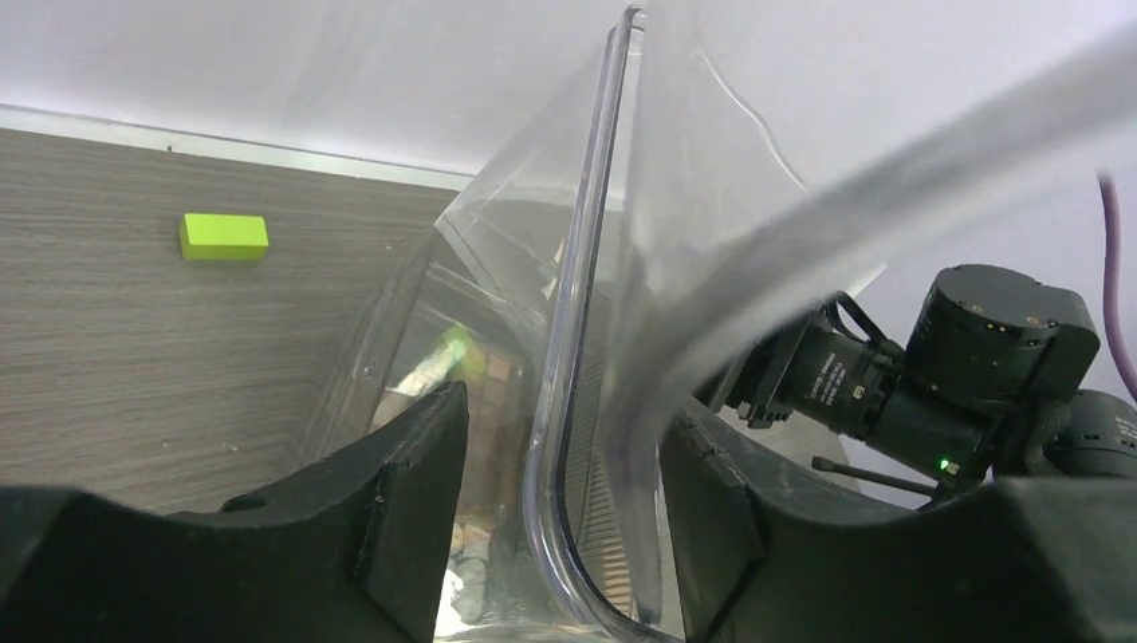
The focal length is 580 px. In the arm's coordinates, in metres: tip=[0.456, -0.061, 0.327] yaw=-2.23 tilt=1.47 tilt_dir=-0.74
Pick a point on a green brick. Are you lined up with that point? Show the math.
Green brick: pixel (219, 235)
Where the gripper would land, going straight down: (267, 567)
Offset right in the image ~ -0.092 m
Offset up in the image ~ 0.202 m
Image right, in the arm's axes = (cos(yaw), sin(yaw)) = (cos(-2.23), sin(-2.23)) = (-0.612, -0.790)
Image up, in the arm's axes = (-sin(yaw), cos(yaw)) = (0.790, -0.612)
Move = offset right * image right + offset up * image up = -0.092 * (-0.612, -0.790) + 0.202 * (0.790, -0.612) = (0.216, -0.051) m
Target = tip + move = (0.456, -0.061) + (0.216, -0.051) = (0.672, -0.112) m
Length of the move = sqrt(0.216**2 + (-0.051)**2) = 0.222 m
Lined up (within 0.02 m)? 0.222 >= 0.02, so no
